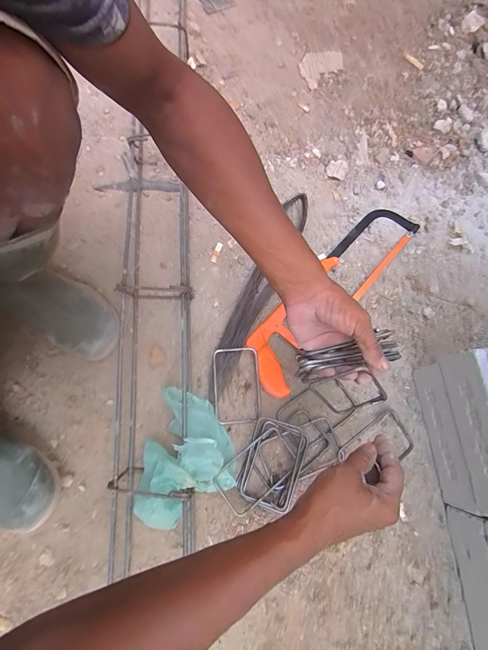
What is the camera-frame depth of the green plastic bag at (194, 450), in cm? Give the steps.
Opposite edges: (170, 386), (170, 529)
Real size across the line of sight ≈ 20.5 cm
Size in the image = 529 − 386 = 143 px
Focal length ≈ 310 px
Distance from the camera = focal length × real size ÷ size in the image = 310 × 20.5 ÷ 143 = 44.4 cm
